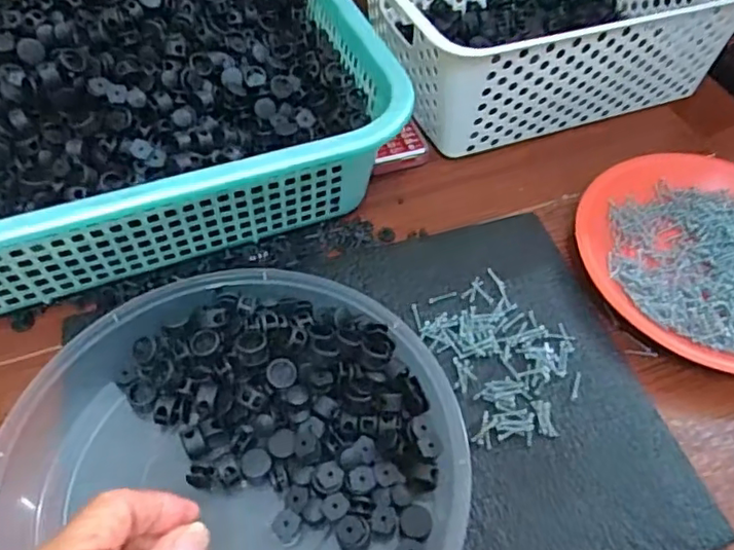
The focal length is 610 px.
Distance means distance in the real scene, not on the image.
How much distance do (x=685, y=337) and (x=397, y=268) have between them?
19.9 cm

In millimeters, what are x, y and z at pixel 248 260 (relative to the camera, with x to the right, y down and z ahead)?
(-84, -10, 441)

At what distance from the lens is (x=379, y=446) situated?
342 mm

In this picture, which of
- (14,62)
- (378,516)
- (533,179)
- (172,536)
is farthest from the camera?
(533,179)

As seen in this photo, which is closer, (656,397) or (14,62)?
(656,397)

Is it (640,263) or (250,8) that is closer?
(640,263)

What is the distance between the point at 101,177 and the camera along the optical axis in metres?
0.423

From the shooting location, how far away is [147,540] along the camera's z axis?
0.883 ft

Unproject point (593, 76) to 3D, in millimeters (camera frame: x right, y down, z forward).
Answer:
(182, -159, 482)

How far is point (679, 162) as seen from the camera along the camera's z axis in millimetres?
477

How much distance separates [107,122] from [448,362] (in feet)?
0.908

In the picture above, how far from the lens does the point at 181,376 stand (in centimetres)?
36.0

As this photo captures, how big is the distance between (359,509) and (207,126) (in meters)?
0.280

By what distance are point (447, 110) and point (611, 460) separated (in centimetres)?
27.6

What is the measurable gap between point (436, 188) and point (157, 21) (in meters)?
0.241

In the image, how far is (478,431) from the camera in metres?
0.360

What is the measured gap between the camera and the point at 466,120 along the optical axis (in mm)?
478

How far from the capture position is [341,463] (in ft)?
1.100

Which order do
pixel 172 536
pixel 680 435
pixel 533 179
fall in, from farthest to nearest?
1. pixel 533 179
2. pixel 680 435
3. pixel 172 536

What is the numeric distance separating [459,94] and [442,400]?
23.8 centimetres

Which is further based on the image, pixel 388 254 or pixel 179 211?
pixel 388 254

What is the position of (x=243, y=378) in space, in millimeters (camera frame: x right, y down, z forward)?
(-71, 60, 359)

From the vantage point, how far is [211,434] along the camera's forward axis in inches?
13.63
